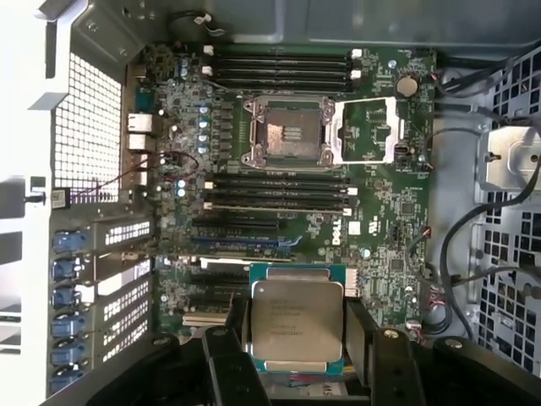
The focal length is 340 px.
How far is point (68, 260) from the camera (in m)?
0.239
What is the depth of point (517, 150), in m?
0.258
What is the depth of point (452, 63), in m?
0.351
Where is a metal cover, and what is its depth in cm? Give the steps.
Position in the image: (297, 316)
Opposite edges: (297, 282), (297, 361)
Span in pixels = 361 - 282 = 79 px
True span ≈ 3.8 cm
Depth = focal length · true span / span in pixels = 340 · 3.8 / 79 = 16.4 cm
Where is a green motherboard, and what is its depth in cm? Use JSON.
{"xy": [290, 145], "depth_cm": 34.3}
